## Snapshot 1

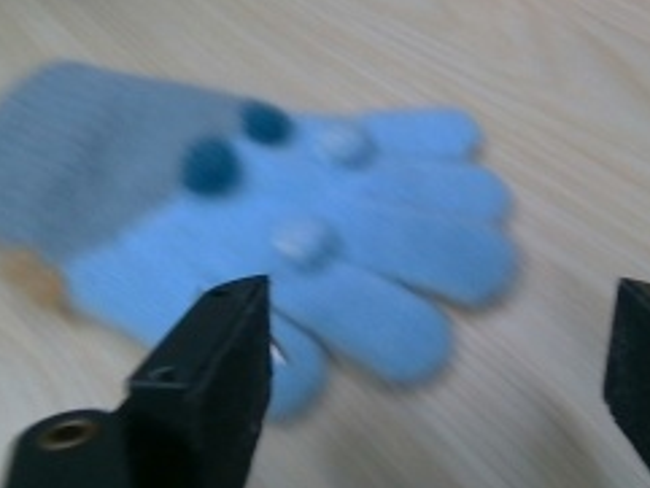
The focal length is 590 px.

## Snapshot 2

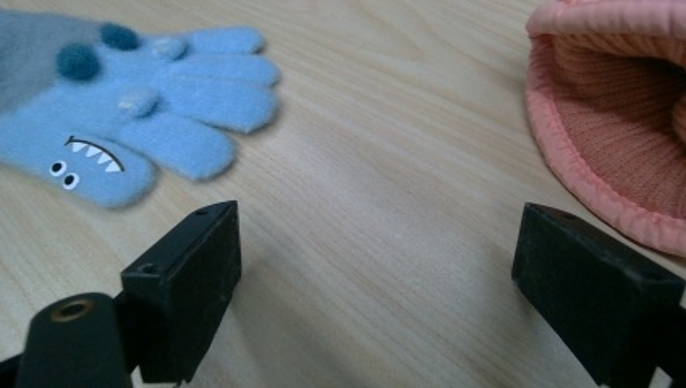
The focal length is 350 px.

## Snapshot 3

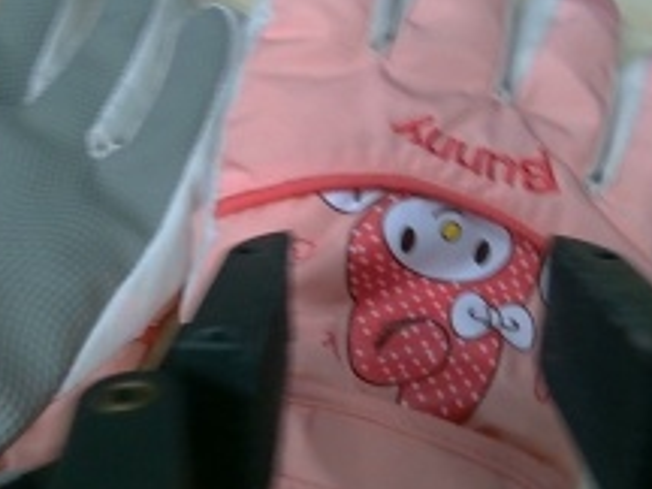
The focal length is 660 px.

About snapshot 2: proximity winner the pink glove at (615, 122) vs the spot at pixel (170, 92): The pink glove at (615, 122).
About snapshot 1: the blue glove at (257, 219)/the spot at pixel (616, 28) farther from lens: The spot at pixel (616, 28).
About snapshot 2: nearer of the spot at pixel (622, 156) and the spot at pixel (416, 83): The spot at pixel (622, 156).
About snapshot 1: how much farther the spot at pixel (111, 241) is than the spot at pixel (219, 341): 6.7 cm.
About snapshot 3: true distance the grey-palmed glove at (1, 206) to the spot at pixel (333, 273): 7.4 cm.
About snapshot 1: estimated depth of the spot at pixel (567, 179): 14.6 cm.
